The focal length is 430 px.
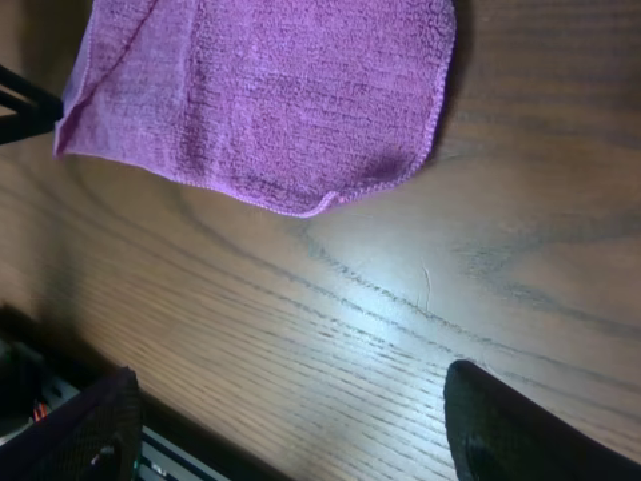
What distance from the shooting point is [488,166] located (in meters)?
0.18

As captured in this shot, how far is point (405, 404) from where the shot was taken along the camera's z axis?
21.6 cm

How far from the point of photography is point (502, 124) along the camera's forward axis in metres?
0.18

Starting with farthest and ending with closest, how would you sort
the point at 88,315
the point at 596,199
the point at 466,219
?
the point at 88,315 > the point at 466,219 > the point at 596,199

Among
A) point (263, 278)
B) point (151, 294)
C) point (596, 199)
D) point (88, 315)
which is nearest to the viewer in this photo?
point (596, 199)

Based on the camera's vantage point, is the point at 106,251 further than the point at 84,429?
Yes

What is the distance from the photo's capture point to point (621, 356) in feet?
0.56

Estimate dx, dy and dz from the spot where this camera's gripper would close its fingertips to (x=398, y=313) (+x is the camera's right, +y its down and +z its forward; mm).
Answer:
(45, 0, 116)

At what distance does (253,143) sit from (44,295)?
0.889 feet

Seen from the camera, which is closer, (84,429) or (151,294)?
(84,429)

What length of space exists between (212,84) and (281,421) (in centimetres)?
20.0

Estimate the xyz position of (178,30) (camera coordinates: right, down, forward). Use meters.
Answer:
(-0.084, -0.124, 0.247)

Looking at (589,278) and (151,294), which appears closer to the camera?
(589,278)

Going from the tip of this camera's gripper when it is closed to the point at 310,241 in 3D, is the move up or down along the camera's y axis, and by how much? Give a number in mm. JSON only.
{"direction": "up", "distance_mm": 34}

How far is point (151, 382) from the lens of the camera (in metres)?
0.31

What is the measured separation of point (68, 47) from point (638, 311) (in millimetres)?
368

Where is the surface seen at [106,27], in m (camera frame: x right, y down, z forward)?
(-0.140, -0.139, 0.269)

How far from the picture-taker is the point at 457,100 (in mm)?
184

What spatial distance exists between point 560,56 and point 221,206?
0.583ft

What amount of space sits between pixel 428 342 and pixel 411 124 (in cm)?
9.9

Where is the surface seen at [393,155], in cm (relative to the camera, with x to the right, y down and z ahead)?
(3.3, -3.9, 20.1)

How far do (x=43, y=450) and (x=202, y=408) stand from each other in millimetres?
249

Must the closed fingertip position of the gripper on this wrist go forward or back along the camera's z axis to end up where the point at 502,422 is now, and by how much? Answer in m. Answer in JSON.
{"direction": "back", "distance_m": 0.021}

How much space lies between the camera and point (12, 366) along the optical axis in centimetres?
34.6

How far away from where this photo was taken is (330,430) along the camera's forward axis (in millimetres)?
240

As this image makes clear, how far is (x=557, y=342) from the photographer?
180 millimetres

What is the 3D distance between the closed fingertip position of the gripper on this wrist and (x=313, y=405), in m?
0.16
